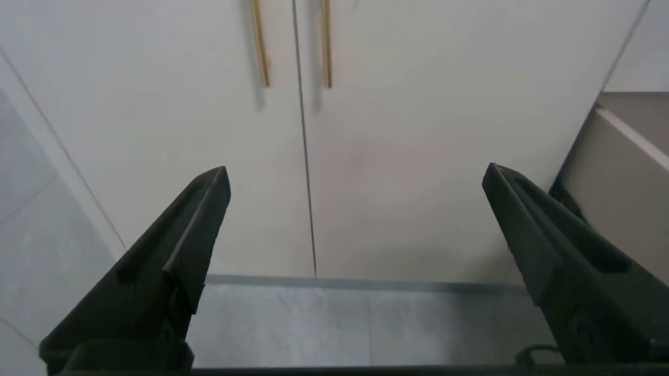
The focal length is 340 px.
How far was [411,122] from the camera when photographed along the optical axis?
1.589 feet

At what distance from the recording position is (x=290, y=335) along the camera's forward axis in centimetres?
75.7

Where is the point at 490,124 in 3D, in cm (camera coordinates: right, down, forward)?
(22.6, -9.6, 48.3)

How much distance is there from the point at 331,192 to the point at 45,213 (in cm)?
45.2

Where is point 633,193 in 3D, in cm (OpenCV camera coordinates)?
(37.5, 0.2, 42.0)

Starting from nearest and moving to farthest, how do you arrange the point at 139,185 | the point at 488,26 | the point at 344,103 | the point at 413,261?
the point at 488,26 → the point at 344,103 → the point at 139,185 → the point at 413,261

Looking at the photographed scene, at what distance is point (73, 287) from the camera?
596 millimetres

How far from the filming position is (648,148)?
40.3 centimetres

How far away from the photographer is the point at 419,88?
0.451m

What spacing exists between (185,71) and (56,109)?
201mm

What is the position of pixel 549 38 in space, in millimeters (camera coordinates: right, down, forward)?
(260, -184, 405)

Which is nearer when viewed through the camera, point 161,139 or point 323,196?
point 161,139

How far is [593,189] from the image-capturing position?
1.596ft

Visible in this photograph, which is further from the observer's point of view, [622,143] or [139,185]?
[139,185]

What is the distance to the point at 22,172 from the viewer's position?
1.636 feet

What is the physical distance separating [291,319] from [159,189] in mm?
410

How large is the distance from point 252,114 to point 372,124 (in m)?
0.169

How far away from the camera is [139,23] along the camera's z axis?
0.402 m

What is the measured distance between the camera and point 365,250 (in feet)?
2.199

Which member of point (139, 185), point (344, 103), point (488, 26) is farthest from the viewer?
point (139, 185)

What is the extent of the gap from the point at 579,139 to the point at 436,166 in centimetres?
21.4

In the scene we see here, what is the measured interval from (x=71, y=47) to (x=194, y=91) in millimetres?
149

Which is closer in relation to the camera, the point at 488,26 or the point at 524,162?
the point at 488,26
